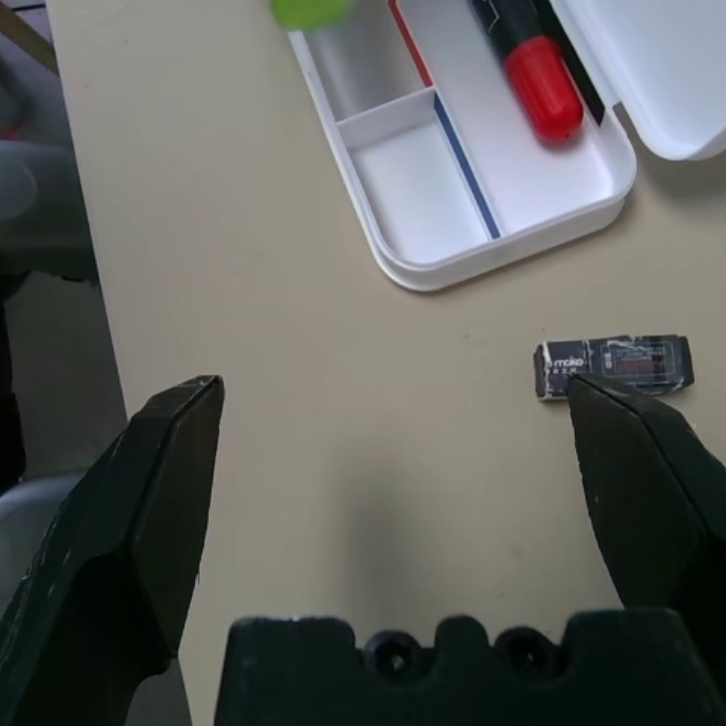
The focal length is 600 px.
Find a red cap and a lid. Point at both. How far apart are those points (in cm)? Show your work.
Red cap: pixel (537, 76), depth ~ 19.6 cm
Lid: pixel (699, 68), depth ~ 16.6 cm
Gap in the image plane ~ 3.8 cm
Depth gap = 19.6 - 16.6 = 3.0 cm
Distance = sqrt(gap in the image plane**2 + depth gap**2) = sqrt(3.8**2 + 3.0**2) = 4.8 cm
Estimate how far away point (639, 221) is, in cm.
19.3
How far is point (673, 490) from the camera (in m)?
0.08
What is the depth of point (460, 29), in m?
0.22
